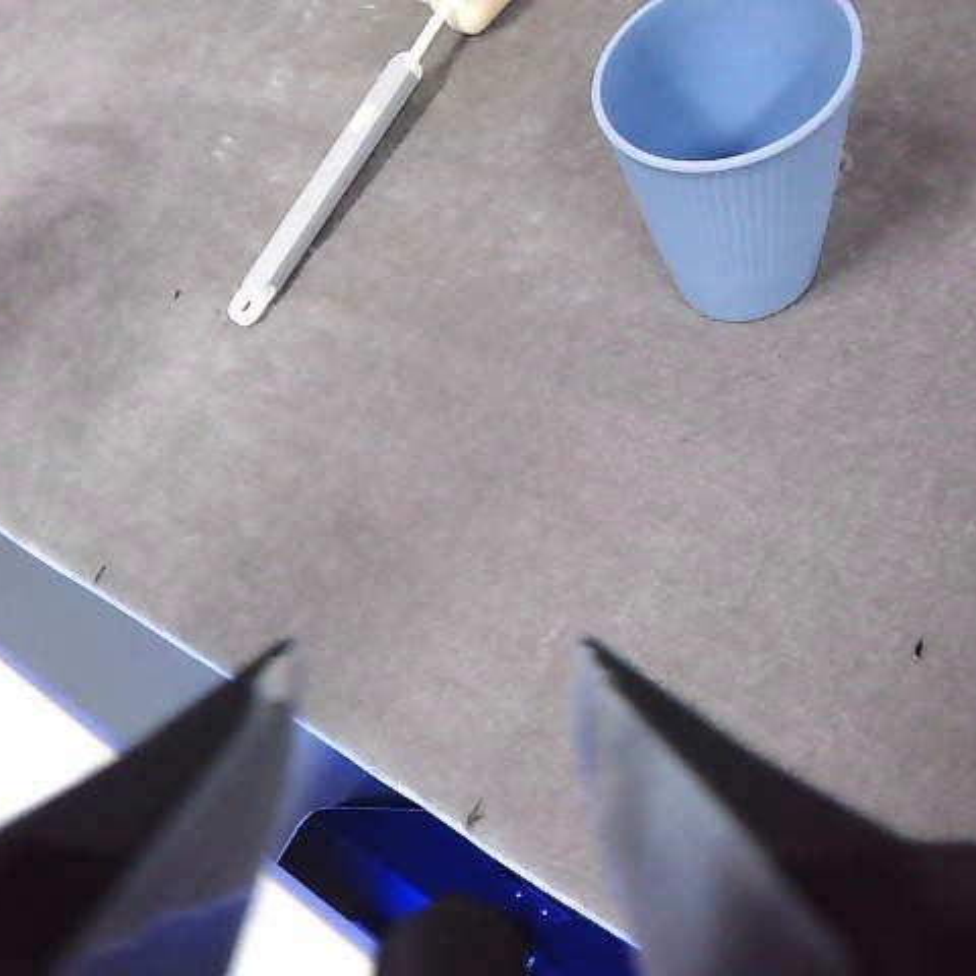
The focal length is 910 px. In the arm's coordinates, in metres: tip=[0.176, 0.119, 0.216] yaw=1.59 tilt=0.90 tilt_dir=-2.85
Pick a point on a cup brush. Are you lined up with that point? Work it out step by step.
Cup brush: pixel (334, 184)
Going straight down, the gripper lands at: (630, 843)
Offset right in the picture ≈ -0.121 m
Offset up in the picture ≈ 0.321 m
Picture right, in the arm's axes = (cos(yaw), sin(yaw)) = (cos(1.59), sin(1.59)) = (-0.019, 1.000)
Picture up, in the arm's axes = (-sin(yaw), cos(yaw)) = (-1.000, -0.019)
Move = offset right * picture right + offset up * picture up = -0.121 * (-0.019, 1.000) + 0.321 * (-1.000, -0.019) = (-0.319, -0.127) m
Goal = tip + move = (0.176, 0.119) + (-0.319, -0.127) = (-0.143, -0.008) m
Length of the move = sqrt((-0.319)^2 + (-0.127)^2) = 0.343 m
Lined up (within 0.02 m)? 0.343 >= 0.02, so no
